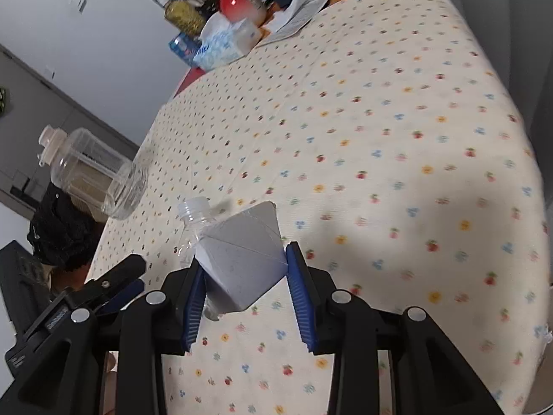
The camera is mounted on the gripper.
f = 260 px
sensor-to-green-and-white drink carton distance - no green-and-white drink carton in view
